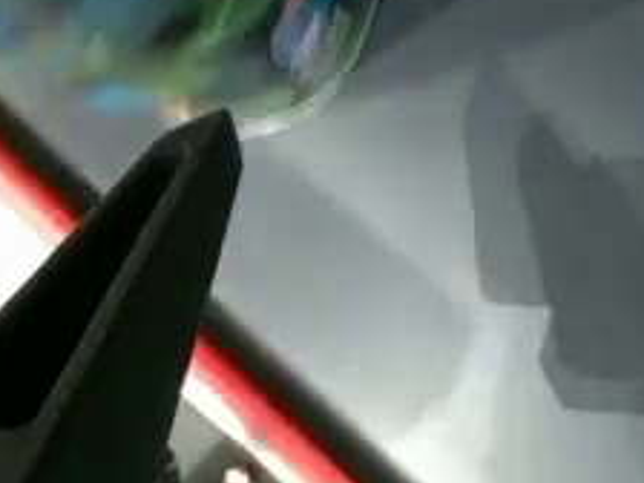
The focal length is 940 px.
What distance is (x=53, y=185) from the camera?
24.9 centimetres

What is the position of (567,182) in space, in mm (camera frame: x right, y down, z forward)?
(56, -13, 209)

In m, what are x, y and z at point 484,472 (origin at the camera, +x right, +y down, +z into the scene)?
(0.038, 0.053, 0.217)

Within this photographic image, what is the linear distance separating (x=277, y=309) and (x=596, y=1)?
105mm

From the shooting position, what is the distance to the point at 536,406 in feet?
0.698

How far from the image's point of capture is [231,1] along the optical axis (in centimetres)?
16.7

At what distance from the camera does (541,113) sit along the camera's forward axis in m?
0.210

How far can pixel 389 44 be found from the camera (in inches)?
8.73

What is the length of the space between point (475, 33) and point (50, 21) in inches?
4.15

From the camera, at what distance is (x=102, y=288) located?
101mm

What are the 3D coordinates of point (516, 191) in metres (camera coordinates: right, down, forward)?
(0.045, -0.011, 0.213)

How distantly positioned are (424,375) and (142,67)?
9.8 cm

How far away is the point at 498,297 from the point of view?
0.215 metres

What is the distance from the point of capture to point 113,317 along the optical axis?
0.310 feet

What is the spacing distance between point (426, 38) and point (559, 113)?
36 mm

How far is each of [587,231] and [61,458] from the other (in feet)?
0.485

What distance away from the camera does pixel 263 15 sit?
0.180 metres
